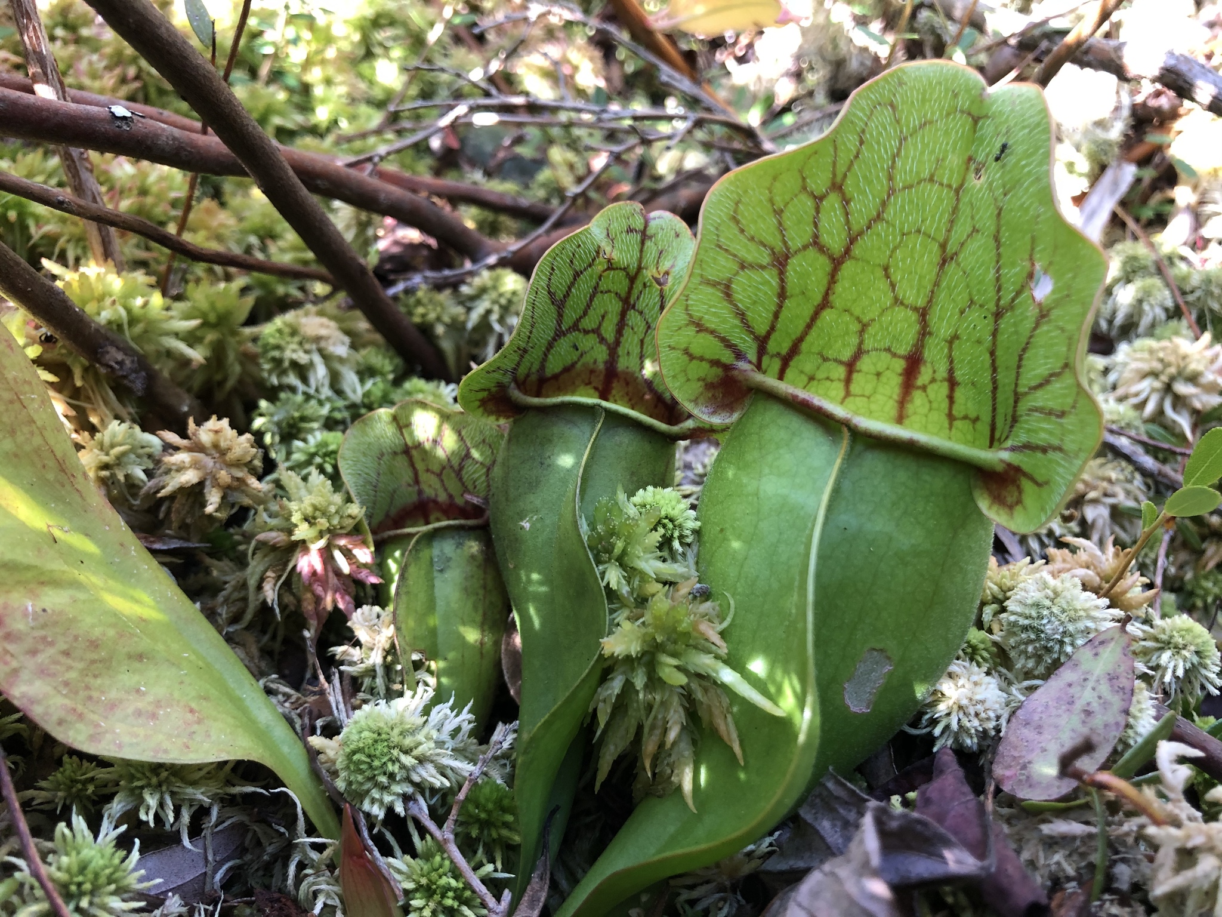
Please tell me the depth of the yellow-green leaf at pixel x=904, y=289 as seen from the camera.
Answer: It's 106 mm away.
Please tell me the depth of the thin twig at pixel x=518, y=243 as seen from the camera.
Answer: It's 182 mm away.
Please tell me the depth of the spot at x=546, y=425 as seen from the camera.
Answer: It's 127 mm away.
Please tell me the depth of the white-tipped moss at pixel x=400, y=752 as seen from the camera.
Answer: It's 111 mm away.
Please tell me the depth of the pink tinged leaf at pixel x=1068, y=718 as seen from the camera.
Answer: It's 107 mm away.
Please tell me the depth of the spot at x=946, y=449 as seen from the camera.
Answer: It's 103 mm away.
